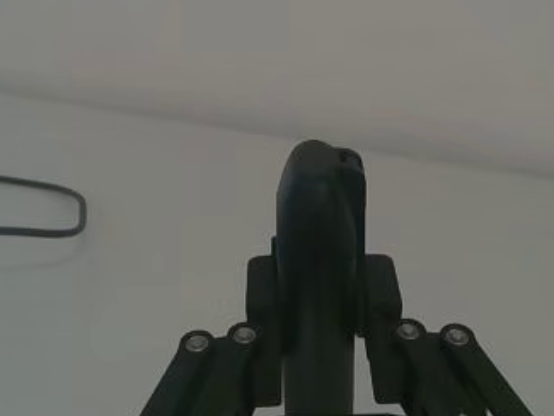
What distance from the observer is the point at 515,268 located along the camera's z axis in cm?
43.3

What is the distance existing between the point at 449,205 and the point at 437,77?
0.11 meters

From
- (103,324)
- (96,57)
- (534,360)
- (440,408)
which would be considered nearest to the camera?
(440,408)

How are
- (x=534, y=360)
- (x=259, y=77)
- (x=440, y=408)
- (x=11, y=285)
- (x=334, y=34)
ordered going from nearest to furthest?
(x=440, y=408)
(x=534, y=360)
(x=11, y=285)
(x=334, y=34)
(x=259, y=77)

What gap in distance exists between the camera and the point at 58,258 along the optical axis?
443mm

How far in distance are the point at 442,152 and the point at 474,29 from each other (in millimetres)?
110

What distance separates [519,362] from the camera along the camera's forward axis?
0.36 metres

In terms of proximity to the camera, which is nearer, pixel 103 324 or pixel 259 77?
pixel 103 324

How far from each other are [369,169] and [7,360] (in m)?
0.30

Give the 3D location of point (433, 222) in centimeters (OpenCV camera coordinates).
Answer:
(11.1, 1.0, 47.9)

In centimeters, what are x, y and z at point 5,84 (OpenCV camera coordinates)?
(-28.2, -12.9, 69.3)

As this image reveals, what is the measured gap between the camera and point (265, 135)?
0.60 meters

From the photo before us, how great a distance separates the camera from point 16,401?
342 millimetres

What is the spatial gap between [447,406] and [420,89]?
0.45 meters

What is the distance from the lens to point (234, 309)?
39.9 cm

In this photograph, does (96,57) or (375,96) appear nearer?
(375,96)

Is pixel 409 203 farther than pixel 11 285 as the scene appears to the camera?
Yes

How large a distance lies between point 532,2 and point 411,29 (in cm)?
9.3

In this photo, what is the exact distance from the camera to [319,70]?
1.871ft

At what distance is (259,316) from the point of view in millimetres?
157

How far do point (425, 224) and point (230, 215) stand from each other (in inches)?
5.43

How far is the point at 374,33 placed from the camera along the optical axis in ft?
1.76

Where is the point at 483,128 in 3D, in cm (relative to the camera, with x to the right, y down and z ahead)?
(17.0, -6.5, 54.8)
